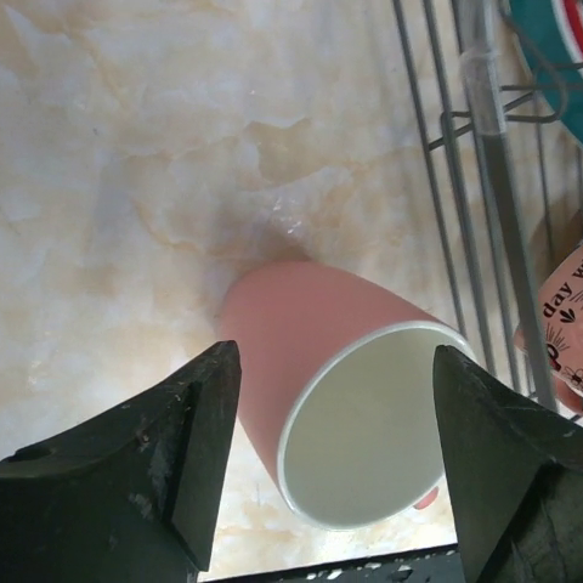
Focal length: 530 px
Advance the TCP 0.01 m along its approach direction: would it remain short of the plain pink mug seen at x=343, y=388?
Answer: Yes.
